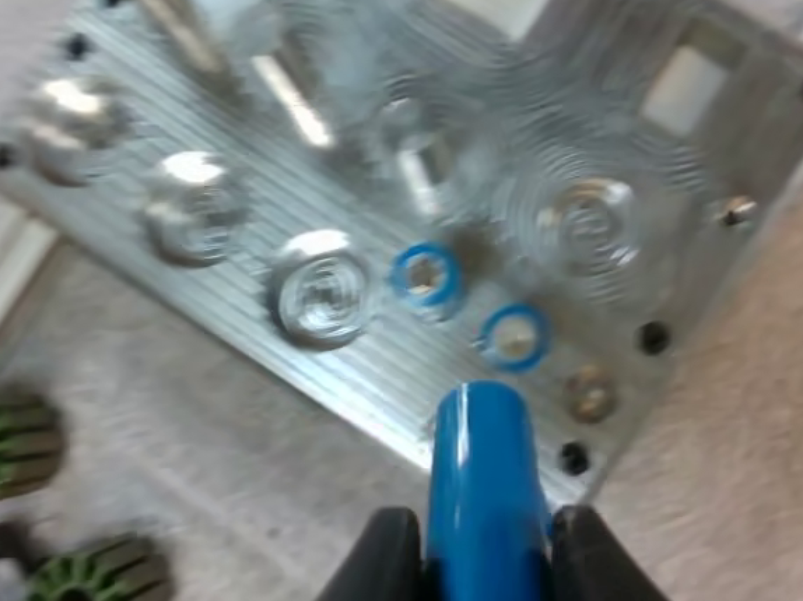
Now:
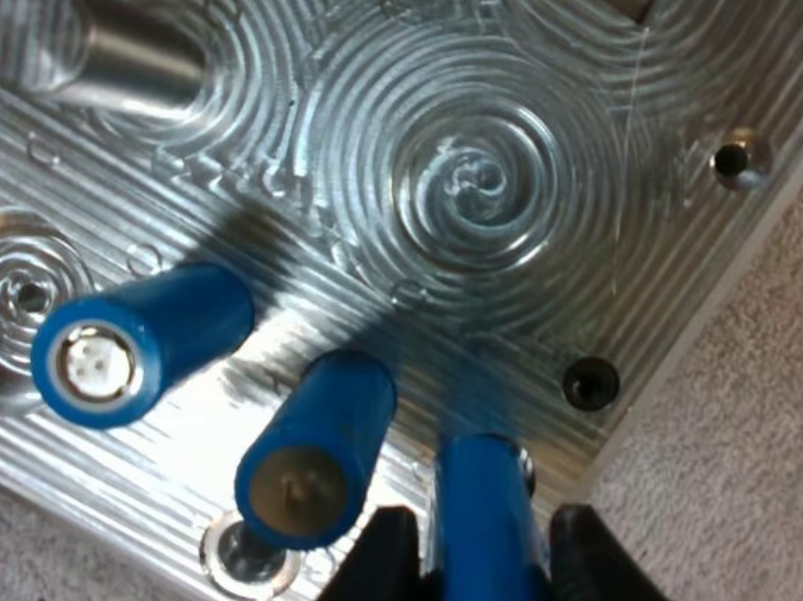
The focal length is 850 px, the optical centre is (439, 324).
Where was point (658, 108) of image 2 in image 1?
[690, 186]
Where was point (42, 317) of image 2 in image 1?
[350, 295]
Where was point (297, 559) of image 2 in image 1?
hidden
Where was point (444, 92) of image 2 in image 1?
[575, 178]
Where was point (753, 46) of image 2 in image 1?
[739, 157]
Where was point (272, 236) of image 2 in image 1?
[479, 252]
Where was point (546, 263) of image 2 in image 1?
[630, 268]
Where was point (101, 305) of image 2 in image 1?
[428, 249]
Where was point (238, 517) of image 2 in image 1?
hidden
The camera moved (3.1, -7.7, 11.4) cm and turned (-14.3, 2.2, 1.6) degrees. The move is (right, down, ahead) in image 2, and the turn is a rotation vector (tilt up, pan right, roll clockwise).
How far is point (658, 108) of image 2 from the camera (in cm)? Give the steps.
Match in image 1: (690, 186)
Lens distortion: small
With the camera's turn undone = (690, 186) rotated by (14.3, -2.2, -1.6) degrees = (665, -50)
Shift in y = -50 - 108 = -158 px
Pixels from centre = -50 - 324 = -374 px
Depth = (focal length × move down - pixels from centre × move ahead) / shift = (850 × (-7.7) - (-374) × 11.4) / (-158) = (-6545 - (-4263.6)) / (-158) = -2281.4 / (-158) = 14.4 cm
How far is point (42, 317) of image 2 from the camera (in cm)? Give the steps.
Match in image 1: (350, 295)
Lens distortion: small
With the camera's turn undone = (350, 295) rotated by (14.3, -2.2, -1.6) degrees = (308, 79)
Shift in x = 308 - 42 = 266 px
Pixels from centre = 308 - 439 = -131 px
Depth = (focal length × move right - pixels from centre × move ahead) / shift = (850 × 3.1 - (-131) × 11.4) / 266 = (2635 - (-1493.4)) / 266 = 4128.4 / 266 = 15.5 cm
